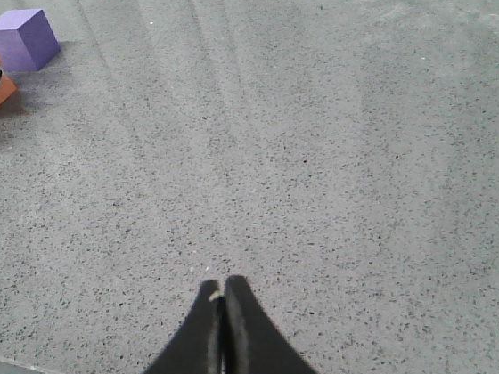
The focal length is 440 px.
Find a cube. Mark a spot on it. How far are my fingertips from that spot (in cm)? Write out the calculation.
Where the fingertips would meet: pixel (233, 312), depth ≈ 11.7 cm
Cube: pixel (21, 36), depth ≈ 56.6 cm
Forward = object depth - fingertip depth = 56.6 - 11.7 = 44.9 cm
Right of the fingertips ≈ -25.9 cm
Down from the fingertips ≈ -23.0 cm
Distance = √(forward² + right² + down²) = √(44.9² + (-25.9)² + (-23.0)²) = 56.7 cm
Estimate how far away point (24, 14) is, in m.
0.586
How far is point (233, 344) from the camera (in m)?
0.088
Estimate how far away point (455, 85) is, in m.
0.419
